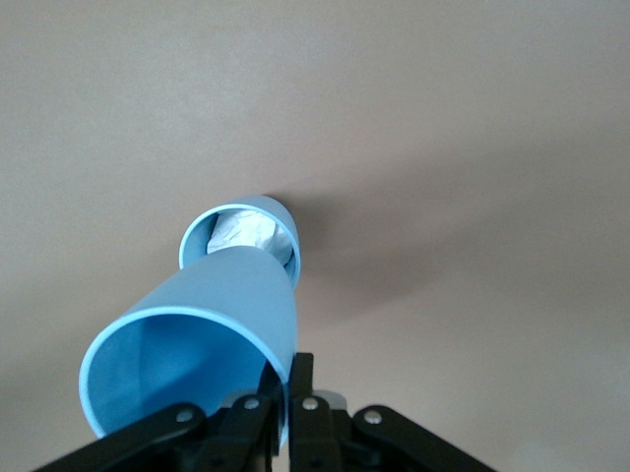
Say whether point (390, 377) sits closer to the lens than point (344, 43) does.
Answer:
no
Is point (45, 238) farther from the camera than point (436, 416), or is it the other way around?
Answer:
Point (436, 416), I'd say.
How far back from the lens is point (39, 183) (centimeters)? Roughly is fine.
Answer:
I'd estimate 34 cm.
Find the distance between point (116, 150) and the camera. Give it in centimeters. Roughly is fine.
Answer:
33 cm from the camera.
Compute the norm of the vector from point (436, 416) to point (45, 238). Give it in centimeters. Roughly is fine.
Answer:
It's about 43 cm.
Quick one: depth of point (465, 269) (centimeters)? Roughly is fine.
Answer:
Its depth is about 36 cm.
